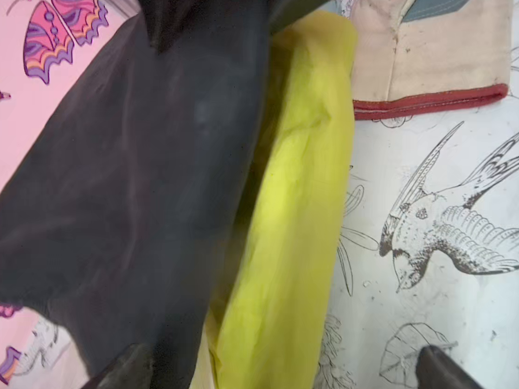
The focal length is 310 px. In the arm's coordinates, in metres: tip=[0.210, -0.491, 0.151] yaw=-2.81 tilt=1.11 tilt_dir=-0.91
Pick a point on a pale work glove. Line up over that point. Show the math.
Pale work glove: at (431, 19)
Where the gripper would land: (404, 372)
Error right in the image ≈ 0.078 m
Error up in the image ≈ 0.244 m
Image right, in the arm's axes = (cos(yaw), sin(yaw)) = (cos(-2.81), sin(-2.81)) = (-0.946, -0.326)
Image up, in the arm's axes = (-sin(yaw), cos(yaw)) = (0.326, -0.946)
Move = error right × image right + error up × image up = 0.078 × (-0.946, -0.326) + 0.244 × (0.326, -0.946) = (0.006, -0.256) m
New position = tip + move = (0.210, -0.491) + (0.006, -0.256) = (0.216, -0.747) m
Distance to move = √(0.006² + (-0.256)²) = 0.256 m
Lined up before moving (within 0.02 m)? 0.256 ≥ 0.02, so no
